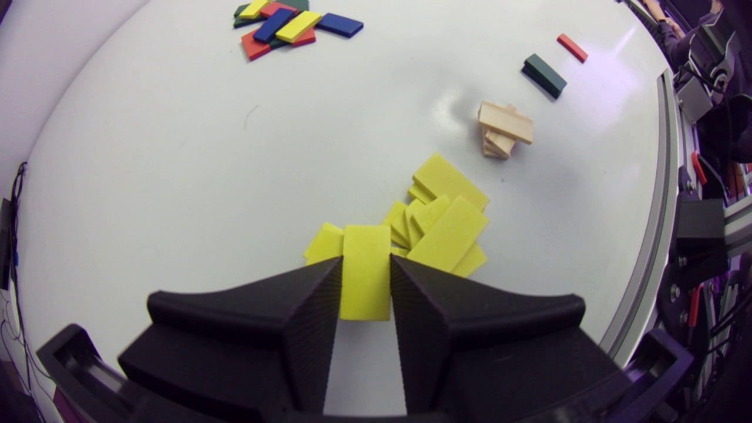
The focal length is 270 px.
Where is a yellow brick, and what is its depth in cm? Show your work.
Position in the image: (365, 271)
Edges: (364, 320), (366, 225)
Size in pixels = √((366 − 364)² + (320 − 225)²) = 95 px
Actual size ≈ 4.8 cm
Distance = focal length × actual size ÷ size in pixels = 270 × 4.8 ÷ 95 = 13.6 cm
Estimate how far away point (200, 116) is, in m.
0.186
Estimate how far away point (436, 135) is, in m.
0.170
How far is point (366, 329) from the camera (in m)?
0.133
